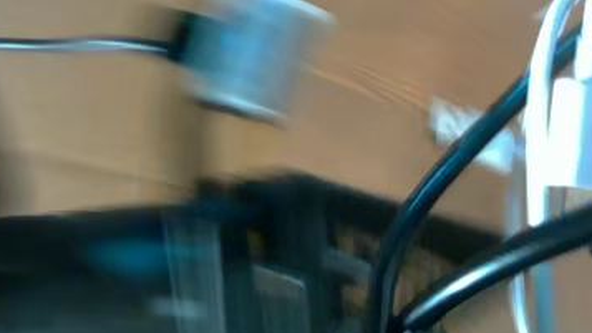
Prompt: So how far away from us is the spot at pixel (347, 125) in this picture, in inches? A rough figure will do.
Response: roughly 26 in

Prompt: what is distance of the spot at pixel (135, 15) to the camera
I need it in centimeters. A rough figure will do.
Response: roughly 81 cm

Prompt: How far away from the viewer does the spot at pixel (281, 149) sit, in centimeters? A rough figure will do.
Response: roughly 81 cm

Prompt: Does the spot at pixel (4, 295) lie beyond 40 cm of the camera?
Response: no

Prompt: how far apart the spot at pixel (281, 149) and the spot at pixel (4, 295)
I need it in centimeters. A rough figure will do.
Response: roughly 65 cm

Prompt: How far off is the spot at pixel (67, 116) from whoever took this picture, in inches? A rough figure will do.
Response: roughly 32 in

